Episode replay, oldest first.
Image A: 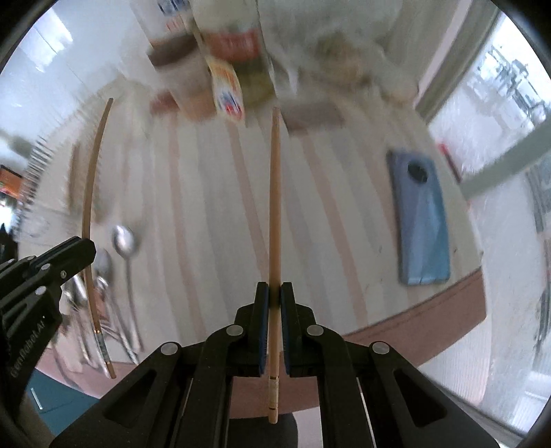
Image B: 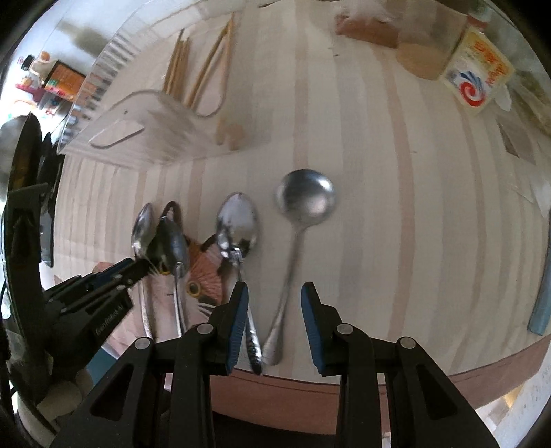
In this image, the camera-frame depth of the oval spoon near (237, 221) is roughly 16.6 cm.
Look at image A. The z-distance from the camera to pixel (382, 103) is 22.2 cm.
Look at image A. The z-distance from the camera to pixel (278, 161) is 13.5 cm.
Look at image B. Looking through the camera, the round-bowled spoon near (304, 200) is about 15.3 cm away.
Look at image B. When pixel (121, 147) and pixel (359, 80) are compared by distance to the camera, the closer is pixel (121, 147).
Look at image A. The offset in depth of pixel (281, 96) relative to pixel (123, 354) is 6.0 cm.
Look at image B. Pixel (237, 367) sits 16.1 cm from the camera.
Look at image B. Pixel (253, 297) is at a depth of 16.1 cm.
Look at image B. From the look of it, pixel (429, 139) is 13.1 cm from the camera.
